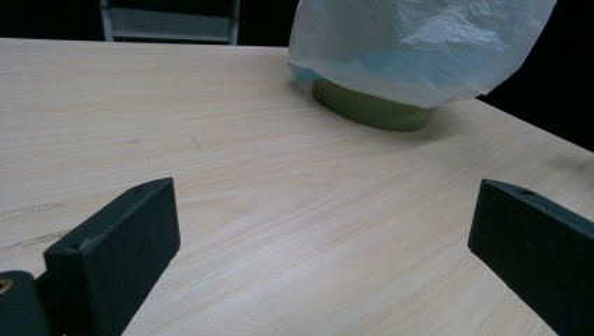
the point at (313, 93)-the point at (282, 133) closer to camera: The point at (282, 133).
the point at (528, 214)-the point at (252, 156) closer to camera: The point at (528, 214).
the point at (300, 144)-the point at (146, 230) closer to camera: The point at (146, 230).
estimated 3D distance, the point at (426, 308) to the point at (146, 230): 16.2 centimetres.
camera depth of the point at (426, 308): 17.3 centimetres.
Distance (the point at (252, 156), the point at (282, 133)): 5.3 centimetres.
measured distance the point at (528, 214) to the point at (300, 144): 22.6 centimetres.
